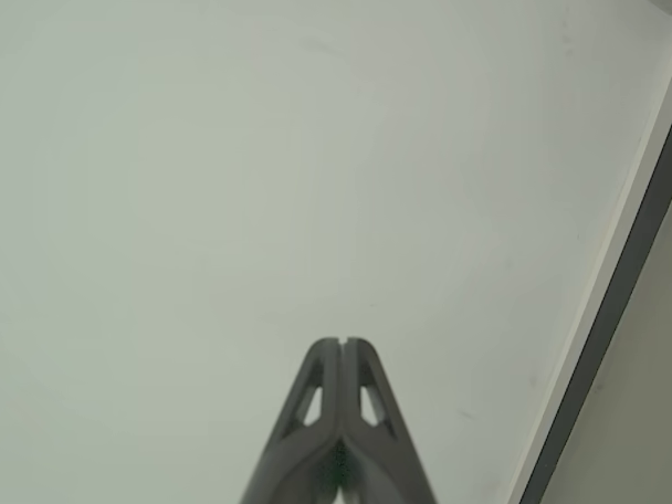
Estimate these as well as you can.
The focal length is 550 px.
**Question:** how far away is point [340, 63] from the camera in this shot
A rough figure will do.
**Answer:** Roughly 64 cm.

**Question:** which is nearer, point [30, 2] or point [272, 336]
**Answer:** point [30, 2]

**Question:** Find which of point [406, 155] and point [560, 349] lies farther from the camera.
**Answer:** Point [560, 349] sits farther back.

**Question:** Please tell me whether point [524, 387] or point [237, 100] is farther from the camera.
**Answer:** Point [524, 387], I'd say.

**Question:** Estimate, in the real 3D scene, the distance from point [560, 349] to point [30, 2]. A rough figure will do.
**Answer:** My estimate is 82 cm.

